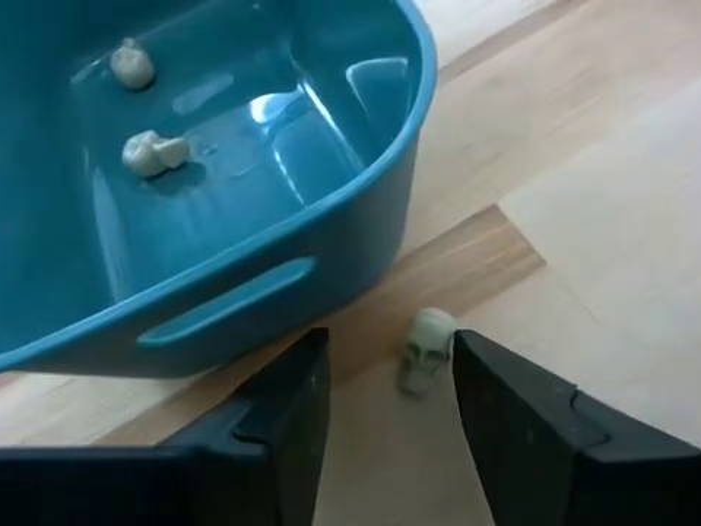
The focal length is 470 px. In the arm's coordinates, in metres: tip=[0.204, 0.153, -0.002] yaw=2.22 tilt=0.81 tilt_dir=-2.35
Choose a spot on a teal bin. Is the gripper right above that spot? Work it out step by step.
Teal bin: pixel (253, 272)
Where the gripper would land: (396, 359)
Gap right in the picture: about -0.019 m
Gap up in the picture: about 0.002 m
Picture right, in the arm's axes = (cos(yaw), sin(yaw)) = (cos(2.22), sin(2.22)) = (-0.605, 0.797)
Picture up, in the arm's axes = (-sin(yaw), cos(yaw)) = (-0.797, -0.605)
Move = gap right * picture right + gap up * picture up = -0.019 * (-0.605, 0.797) + 0.002 * (-0.797, -0.605) = (0.010, -0.016) m
New position = tip + move = (0.204, 0.153) + (0.010, -0.016) = (0.214, 0.137) m
Distance to move = sqrt(0.010^2 + (-0.016)^2) = 0.019 m
Lined up (within 0.02 m)? 0.019 < 0.02, so yes
